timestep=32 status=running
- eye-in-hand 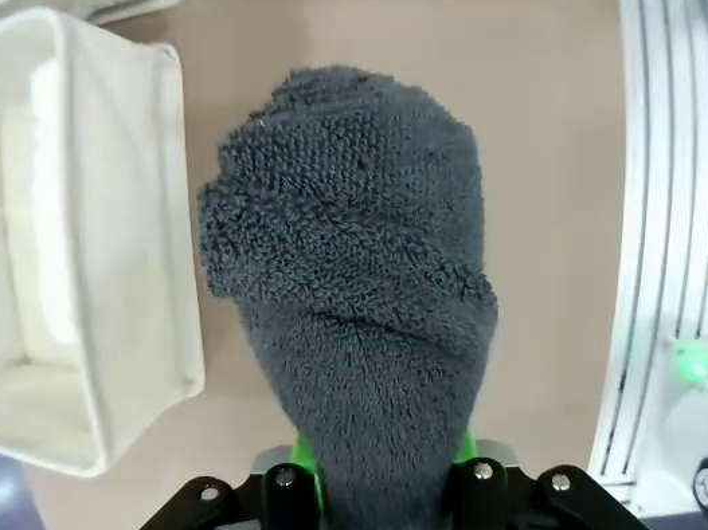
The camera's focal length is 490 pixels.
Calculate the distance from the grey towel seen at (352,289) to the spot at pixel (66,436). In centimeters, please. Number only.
30.6

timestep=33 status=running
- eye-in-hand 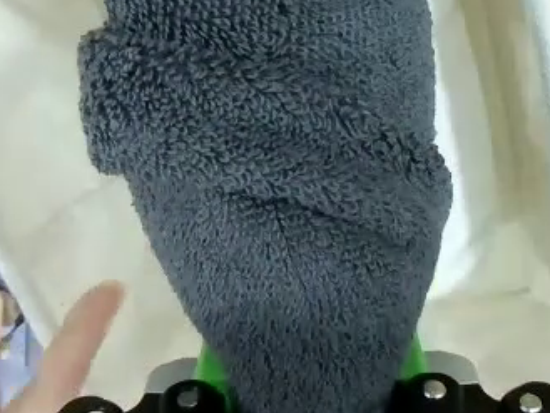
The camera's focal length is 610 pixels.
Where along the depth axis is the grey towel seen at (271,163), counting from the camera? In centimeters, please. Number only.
9.6

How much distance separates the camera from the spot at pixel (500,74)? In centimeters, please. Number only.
27.5

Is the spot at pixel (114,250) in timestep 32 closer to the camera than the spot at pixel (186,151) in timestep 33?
No

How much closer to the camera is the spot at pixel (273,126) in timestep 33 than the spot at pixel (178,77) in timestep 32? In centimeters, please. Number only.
23.4

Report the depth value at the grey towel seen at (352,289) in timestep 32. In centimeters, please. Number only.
9.5

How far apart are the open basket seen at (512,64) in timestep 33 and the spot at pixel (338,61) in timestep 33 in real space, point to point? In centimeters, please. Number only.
20.2

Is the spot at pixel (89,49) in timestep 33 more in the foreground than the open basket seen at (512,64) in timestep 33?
Yes

